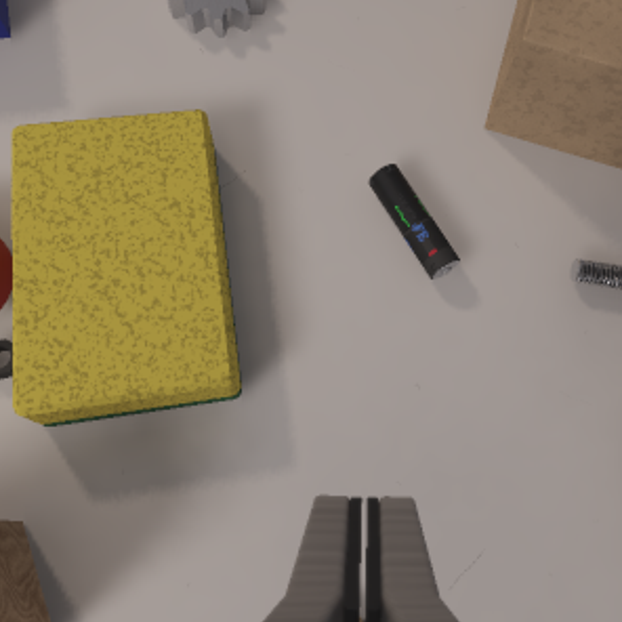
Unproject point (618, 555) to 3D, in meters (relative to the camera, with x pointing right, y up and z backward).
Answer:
(0.115, -0.091, -0.241)

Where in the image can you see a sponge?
(118,270)

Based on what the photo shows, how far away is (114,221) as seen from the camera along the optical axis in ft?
0.828

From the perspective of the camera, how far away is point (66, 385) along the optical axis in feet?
0.764

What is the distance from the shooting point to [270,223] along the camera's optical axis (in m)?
0.282

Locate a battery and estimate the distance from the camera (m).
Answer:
(412, 221), 0.268 m

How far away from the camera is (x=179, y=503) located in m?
0.247

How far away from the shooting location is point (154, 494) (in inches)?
9.75

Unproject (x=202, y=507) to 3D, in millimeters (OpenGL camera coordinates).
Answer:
(-38, -71, -246)

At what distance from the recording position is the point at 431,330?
0.879 ft

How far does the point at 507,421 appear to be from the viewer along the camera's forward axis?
0.256m

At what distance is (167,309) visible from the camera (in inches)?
9.52
